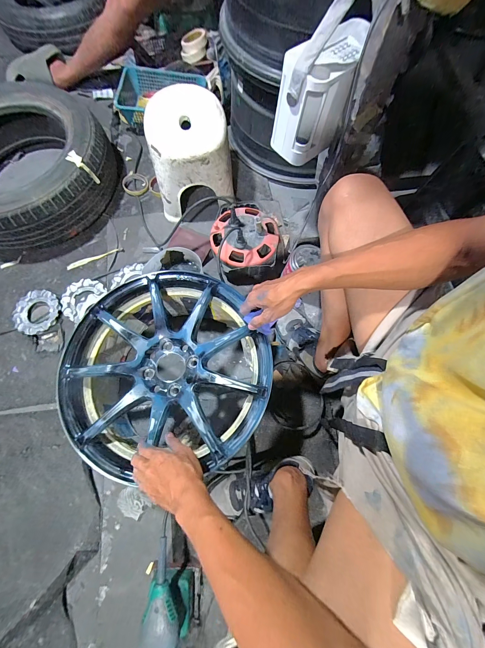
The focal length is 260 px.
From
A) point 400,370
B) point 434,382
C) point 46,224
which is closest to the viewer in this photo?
point 434,382

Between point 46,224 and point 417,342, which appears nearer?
point 417,342

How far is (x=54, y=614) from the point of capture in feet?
1.839

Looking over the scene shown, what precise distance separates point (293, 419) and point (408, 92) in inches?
40.57

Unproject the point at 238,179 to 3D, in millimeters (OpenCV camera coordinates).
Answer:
(-16, -513, 908)

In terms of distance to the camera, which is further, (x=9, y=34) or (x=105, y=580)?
(x=9, y=34)

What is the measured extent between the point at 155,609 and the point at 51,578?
0.994 ft

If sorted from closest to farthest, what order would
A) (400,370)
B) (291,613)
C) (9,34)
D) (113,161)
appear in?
1. (291,613)
2. (400,370)
3. (113,161)
4. (9,34)

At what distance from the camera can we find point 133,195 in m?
0.879

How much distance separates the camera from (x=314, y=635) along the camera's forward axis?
0.655 feet

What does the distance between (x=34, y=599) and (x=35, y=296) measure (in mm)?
735

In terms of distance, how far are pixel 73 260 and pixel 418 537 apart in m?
1.022

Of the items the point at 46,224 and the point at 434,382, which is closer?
the point at 434,382

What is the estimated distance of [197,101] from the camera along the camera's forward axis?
0.698m

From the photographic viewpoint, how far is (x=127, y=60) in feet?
3.420

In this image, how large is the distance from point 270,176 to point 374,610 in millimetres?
1028

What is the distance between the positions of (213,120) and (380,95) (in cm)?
43.4

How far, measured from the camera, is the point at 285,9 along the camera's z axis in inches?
21.05

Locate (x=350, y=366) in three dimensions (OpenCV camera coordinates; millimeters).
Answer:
(205, 80, 485)

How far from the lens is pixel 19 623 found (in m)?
0.558

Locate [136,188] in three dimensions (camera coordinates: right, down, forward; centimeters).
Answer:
(-36.6, -46.8, 88.2)

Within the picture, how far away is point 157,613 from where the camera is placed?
1.532ft

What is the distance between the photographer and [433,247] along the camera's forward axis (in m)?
0.342
